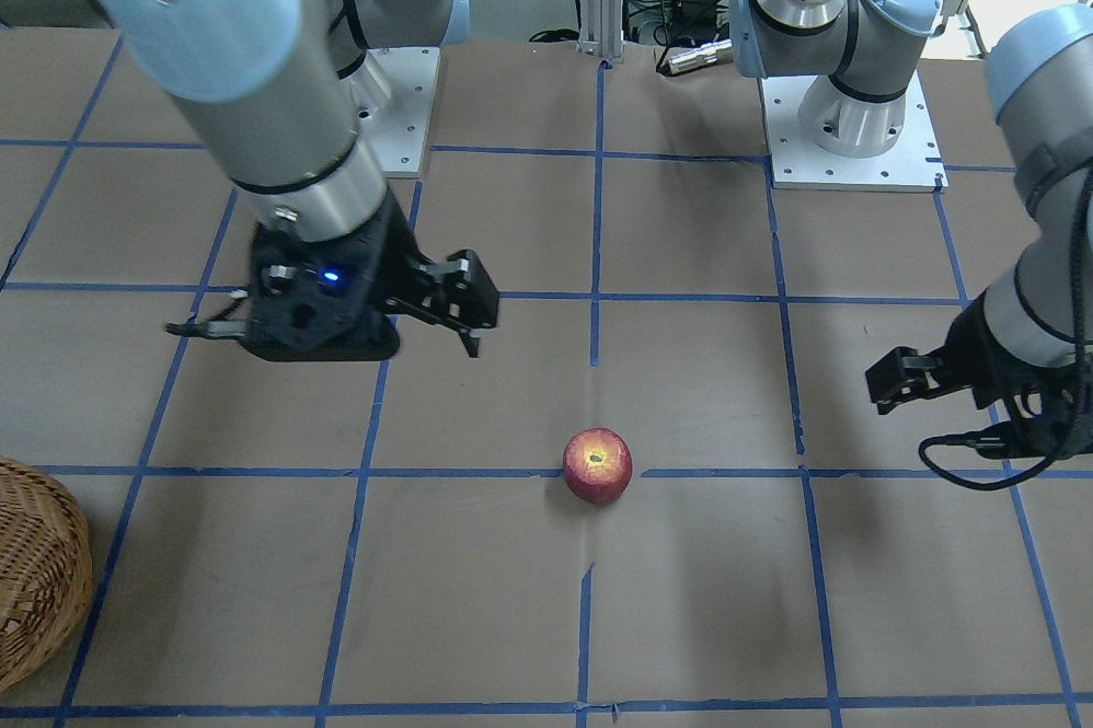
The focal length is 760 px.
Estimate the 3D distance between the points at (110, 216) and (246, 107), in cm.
83.7
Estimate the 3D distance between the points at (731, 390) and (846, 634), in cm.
29.7
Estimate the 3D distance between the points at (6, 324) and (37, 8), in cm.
69.8
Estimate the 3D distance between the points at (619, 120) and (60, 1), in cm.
79.3
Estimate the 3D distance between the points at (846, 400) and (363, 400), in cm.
56.6
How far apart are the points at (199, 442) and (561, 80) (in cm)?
70.5
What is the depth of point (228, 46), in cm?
32.4
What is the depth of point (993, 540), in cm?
83.4
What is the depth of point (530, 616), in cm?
77.1
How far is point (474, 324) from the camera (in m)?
0.550
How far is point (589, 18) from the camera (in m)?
1.141
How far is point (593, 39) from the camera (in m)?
1.164
